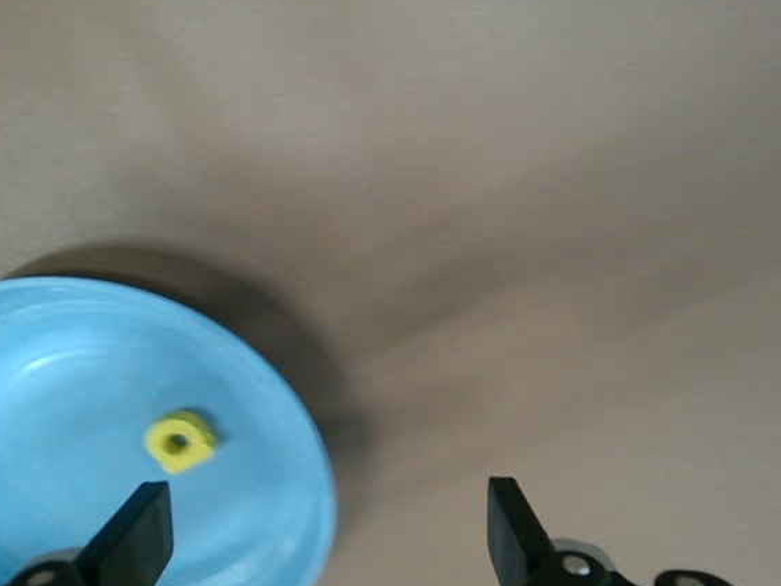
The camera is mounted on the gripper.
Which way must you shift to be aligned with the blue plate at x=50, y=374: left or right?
left
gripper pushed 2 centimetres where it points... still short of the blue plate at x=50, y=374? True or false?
true
